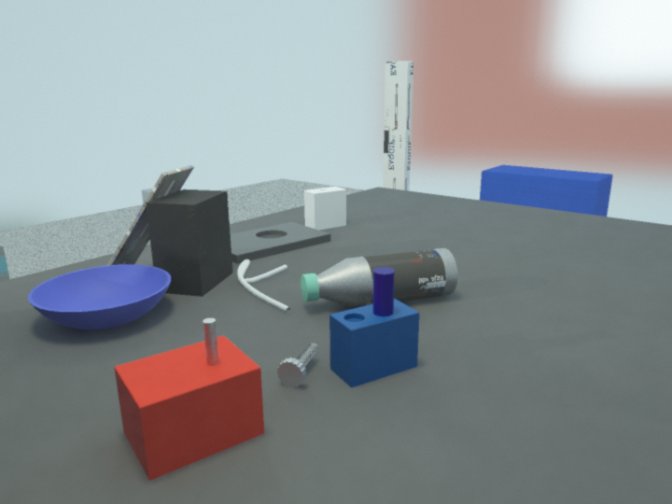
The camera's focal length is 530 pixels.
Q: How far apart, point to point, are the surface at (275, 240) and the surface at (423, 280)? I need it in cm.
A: about 29.8 cm
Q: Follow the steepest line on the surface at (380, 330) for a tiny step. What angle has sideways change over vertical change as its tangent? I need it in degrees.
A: about 0°
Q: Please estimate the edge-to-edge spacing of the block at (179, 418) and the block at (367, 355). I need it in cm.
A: about 8.6 cm
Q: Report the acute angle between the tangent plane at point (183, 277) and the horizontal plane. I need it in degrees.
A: about 90°
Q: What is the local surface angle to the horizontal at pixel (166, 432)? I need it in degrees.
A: about 90°
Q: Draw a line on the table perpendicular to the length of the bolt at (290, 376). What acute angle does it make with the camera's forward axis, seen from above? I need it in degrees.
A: about 69°
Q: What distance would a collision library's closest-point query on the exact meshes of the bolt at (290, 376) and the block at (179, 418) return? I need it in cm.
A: about 4.0 cm
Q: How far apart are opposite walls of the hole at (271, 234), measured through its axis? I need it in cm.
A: about 5.1 cm
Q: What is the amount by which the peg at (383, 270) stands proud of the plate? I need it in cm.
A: about 3.8 cm
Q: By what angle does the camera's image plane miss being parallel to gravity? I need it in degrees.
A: about 17°
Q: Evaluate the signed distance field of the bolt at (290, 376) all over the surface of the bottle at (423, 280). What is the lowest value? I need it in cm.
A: about 9.4 cm
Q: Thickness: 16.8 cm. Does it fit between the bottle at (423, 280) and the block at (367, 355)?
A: no
